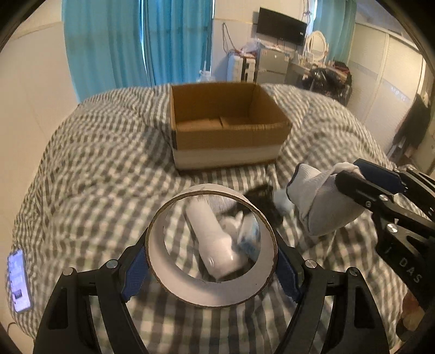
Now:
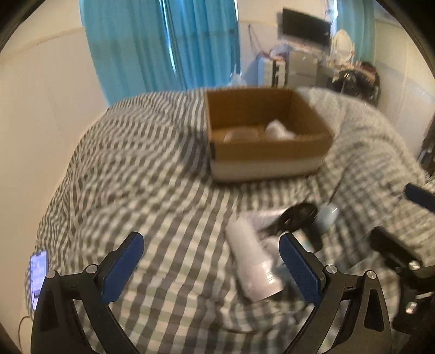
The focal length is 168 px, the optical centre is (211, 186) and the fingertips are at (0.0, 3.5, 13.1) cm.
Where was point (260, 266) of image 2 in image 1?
[220, 245]
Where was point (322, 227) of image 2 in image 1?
[281, 210]
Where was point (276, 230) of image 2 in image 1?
[235, 211]
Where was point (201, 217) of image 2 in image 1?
[163, 201]
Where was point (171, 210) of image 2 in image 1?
[135, 195]
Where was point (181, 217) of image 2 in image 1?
[144, 201]
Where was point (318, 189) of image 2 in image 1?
[277, 176]
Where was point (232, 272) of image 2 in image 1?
[193, 250]
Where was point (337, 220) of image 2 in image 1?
[296, 204]
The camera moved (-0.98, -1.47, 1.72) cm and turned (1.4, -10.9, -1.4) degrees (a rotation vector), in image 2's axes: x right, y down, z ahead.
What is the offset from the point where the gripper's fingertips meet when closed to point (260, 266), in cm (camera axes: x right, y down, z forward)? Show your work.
In image 1: (220, 245)
Lens distortion: too large to triangulate
Estimated depth ≈ 15.4 cm
Right of the camera ≈ 5.1 cm
Down from the camera ≈ 8.2 cm
Offset = (right, down, depth) − fingertips = (5.1, 8.2, 15.4) − (0.0, 3.5, 13.1) = (5.1, 4.7, 2.3) cm
Between the fingers? no
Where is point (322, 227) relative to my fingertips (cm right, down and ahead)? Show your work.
In image 1: (281, 210)
Lens distortion: too large to triangulate
Estimated depth ≈ 20.8 cm
Right of the camera ≈ 16.7 cm
Down from the camera ≈ 6.1 cm
Offset = (right, down, depth) − fingertips = (16.7, 6.1, 20.8) − (0.0, 3.5, 13.1) = (16.7, 2.6, 7.7) cm
Between the fingers? no
